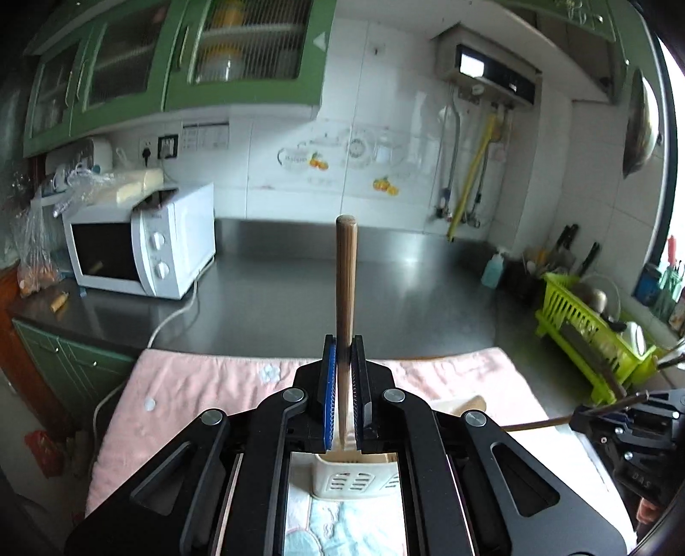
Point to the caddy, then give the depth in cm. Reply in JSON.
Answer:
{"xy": [355, 479], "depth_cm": 20.7}

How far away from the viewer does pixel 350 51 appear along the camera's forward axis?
0.638 m

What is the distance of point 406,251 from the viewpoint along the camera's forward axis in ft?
3.285

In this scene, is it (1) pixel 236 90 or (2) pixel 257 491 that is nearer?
(2) pixel 257 491

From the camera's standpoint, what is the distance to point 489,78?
557mm

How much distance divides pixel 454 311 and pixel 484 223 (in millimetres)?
490

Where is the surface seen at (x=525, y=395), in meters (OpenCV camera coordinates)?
(0.380, 0.251, 0.421)

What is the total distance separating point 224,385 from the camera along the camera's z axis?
15.22 inches

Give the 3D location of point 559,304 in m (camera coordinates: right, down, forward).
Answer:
(0.621, 0.080, 0.578)

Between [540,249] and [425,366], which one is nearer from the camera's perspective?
[425,366]

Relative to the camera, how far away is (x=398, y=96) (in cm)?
73.4

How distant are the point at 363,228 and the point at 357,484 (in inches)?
32.34

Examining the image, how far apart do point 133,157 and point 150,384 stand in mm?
809

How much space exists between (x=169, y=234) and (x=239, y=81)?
371 mm

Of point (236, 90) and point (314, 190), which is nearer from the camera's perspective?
point (236, 90)

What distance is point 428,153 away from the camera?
0.846 metres

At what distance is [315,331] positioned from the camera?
0.573 m

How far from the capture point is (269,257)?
0.890 m
